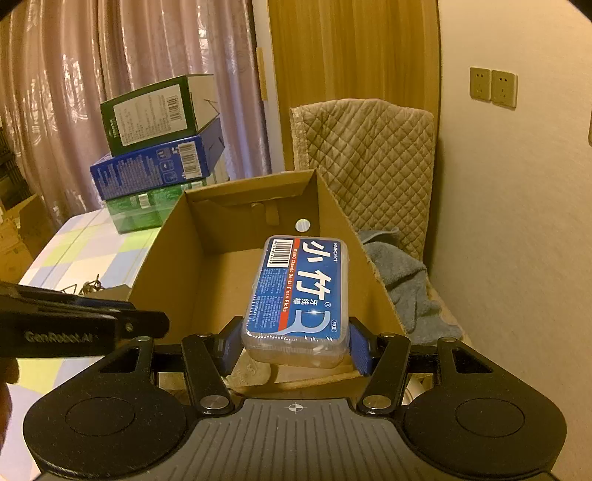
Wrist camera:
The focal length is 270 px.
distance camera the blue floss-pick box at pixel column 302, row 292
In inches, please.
approx. 5.4 inches
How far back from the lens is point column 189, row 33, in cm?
approx. 102.5 centimeters
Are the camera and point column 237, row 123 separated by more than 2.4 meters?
no
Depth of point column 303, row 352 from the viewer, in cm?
approx. 12.0 centimeters
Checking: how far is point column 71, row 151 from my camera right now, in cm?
approx. 123.4 centimeters
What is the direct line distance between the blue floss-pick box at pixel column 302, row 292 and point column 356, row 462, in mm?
approx. 101 millimeters
